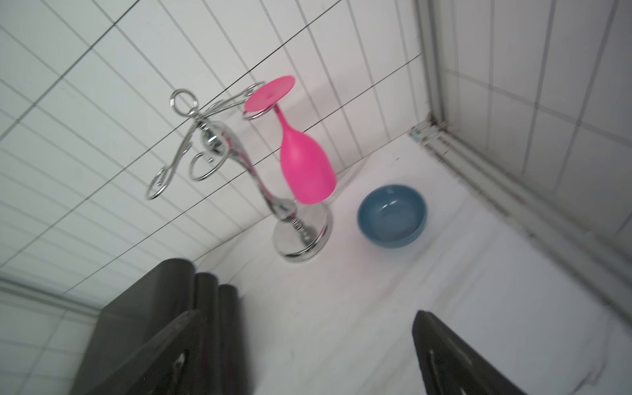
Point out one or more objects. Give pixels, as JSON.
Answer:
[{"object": "blue bowl", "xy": [393, 241]}]

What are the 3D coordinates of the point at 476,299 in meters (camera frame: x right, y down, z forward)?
(0.224, 0.126, 0.297)

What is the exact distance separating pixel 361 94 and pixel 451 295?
15.24 inches

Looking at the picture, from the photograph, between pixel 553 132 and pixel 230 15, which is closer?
pixel 553 132

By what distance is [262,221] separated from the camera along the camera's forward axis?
62.0 centimetres

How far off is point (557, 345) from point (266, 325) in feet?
1.34

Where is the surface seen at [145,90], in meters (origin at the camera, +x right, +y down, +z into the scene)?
(-0.315, -0.192, 0.424)

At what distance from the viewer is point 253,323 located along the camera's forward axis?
0.44 meters

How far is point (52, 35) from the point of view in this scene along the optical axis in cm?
36.0

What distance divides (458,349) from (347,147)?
511 millimetres

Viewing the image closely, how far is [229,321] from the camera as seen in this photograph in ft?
1.38

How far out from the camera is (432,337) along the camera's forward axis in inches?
3.30

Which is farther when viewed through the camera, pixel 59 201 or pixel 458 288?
pixel 59 201

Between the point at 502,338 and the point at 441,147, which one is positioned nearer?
the point at 502,338

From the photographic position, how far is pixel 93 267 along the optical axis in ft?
2.18

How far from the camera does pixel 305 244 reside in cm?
47.2

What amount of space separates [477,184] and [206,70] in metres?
0.53

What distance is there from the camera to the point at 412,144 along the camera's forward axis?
522 mm
